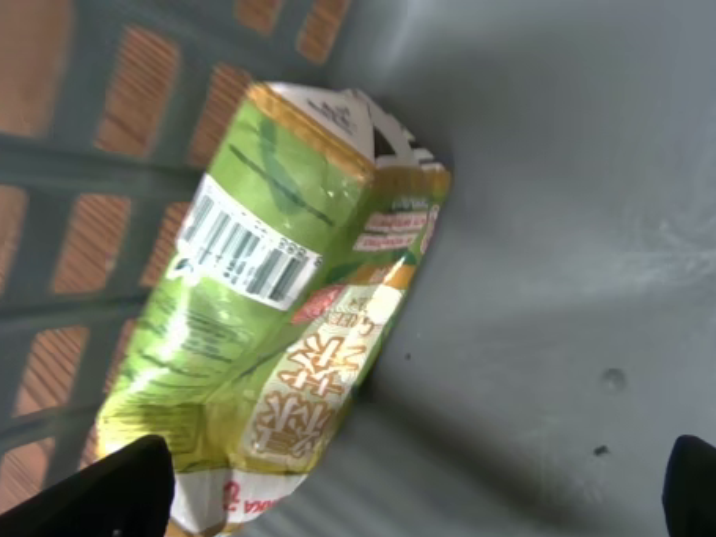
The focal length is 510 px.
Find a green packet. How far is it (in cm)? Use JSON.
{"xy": [262, 329], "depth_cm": 13.0}
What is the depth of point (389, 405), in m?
0.175
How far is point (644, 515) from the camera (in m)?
0.149
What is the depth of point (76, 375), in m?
0.133
